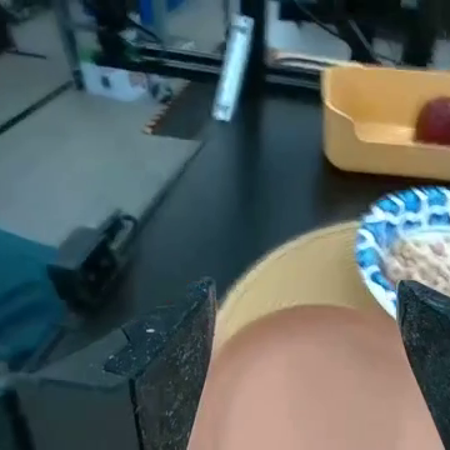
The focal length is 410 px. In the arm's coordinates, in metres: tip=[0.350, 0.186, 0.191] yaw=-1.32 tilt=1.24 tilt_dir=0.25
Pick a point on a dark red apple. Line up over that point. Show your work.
Dark red apple: pixel (444, 121)
Where the gripper would land: below the image
Offset right in the image: about 0.179 m
Offset up in the image: about 0.347 m
Image right, in the arm's axes = (cos(yaw), sin(yaw)) = (cos(-1.32), sin(-1.32)) = (0.248, -0.969)
Image up, in the arm's axes = (-sin(yaw), cos(yaw)) = (0.969, 0.248)
Move = offset right * image right + offset up * image up = 0.179 * (0.248, -0.969) + 0.347 * (0.969, 0.248) = (0.381, -0.087) m
Goal = tip + move = (0.350, 0.186) + (0.381, -0.087) = (0.731, 0.099) m
Distance to move = sqrt(0.381^2 + (-0.087)^2) = 0.391 m
Already lined up (within 0.02 m)? 0.391 >= 0.02, so no
